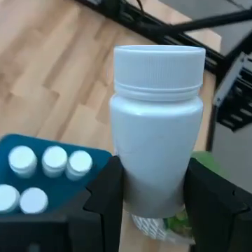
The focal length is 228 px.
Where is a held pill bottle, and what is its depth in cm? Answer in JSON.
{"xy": [157, 133], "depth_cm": 8.0}
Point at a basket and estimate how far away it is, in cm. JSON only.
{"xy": [1, 157], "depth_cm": 35.8}
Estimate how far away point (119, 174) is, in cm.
8.5
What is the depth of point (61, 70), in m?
0.51
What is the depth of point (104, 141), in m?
0.48
